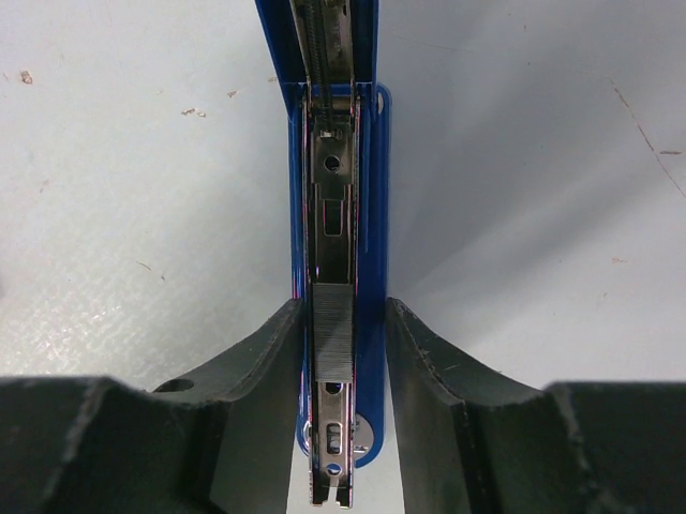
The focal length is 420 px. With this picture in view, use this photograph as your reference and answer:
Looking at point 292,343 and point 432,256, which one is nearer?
point 292,343

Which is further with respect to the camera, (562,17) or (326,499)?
(326,499)

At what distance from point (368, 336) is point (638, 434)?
120 millimetres

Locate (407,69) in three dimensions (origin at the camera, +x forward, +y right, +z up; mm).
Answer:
(132, 19, 61)

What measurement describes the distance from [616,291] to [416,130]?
3.74 inches

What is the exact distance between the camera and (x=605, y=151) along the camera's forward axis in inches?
5.37

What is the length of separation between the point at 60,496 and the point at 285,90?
10.5cm

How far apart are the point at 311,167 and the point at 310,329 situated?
0.170 ft

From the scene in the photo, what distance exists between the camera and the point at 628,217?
143 mm

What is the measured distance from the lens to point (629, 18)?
0.123m

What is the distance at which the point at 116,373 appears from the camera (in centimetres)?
18.0

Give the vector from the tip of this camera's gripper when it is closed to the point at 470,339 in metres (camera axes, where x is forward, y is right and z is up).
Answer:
(0.014, 0.049, -0.014)

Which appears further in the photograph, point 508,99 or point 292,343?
point 508,99

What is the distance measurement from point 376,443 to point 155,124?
0.147 meters

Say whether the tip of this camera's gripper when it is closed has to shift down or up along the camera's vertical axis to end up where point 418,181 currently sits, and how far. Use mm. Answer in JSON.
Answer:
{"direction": "up", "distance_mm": 44}

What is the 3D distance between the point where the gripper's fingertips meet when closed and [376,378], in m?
0.031

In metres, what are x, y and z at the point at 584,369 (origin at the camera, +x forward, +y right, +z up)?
(0.165, 0.094, -0.044)

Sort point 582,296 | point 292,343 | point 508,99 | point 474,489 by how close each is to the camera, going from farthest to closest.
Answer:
point 582,296
point 508,99
point 292,343
point 474,489

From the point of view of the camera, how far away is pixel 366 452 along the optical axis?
0.556 feet

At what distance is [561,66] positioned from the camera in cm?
12.9

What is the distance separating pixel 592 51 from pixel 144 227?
16.2cm

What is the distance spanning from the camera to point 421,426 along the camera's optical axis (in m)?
0.075

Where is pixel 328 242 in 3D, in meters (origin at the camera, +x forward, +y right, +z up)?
(0.127, -0.006, 0.005)

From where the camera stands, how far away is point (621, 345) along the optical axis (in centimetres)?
16.0

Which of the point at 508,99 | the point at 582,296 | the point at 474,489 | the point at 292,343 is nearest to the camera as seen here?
the point at 474,489

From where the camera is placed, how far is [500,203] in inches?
5.69

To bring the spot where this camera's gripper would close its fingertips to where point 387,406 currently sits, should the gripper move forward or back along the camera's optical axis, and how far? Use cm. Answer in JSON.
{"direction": "forward", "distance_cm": 2.7}
